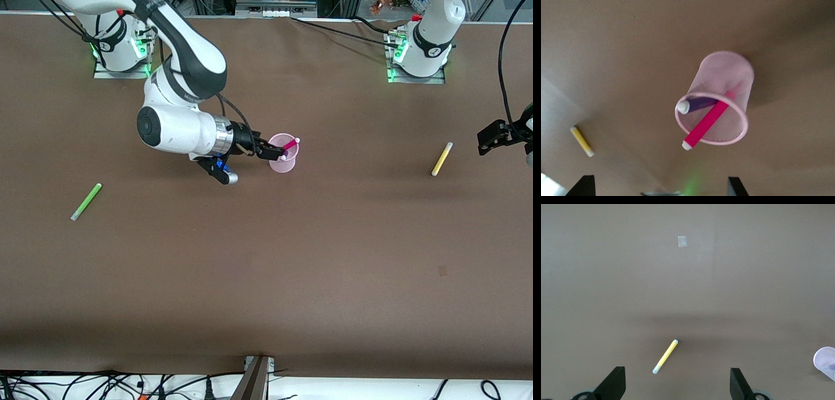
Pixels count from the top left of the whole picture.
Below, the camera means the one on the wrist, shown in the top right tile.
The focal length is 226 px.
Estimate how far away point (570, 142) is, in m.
0.718
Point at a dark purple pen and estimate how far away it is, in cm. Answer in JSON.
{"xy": [696, 104], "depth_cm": 24.5}
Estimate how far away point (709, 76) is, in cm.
27.9
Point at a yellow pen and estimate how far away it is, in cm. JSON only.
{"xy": [581, 140], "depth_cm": 64.5}
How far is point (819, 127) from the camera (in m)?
0.342
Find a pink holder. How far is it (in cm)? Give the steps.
Pixel: (724, 73)
Edges: (708, 144), (719, 51)
Size in pixels = sqrt((719 - 708)^2 + (144 - 51)^2) = 94 px
Actual size ≈ 12.7 cm
Distance = focal length * actual size / size in pixels = 226 * 12.7 / 94 = 30.5 cm
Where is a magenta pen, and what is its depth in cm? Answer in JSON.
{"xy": [708, 123], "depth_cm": 25.6}
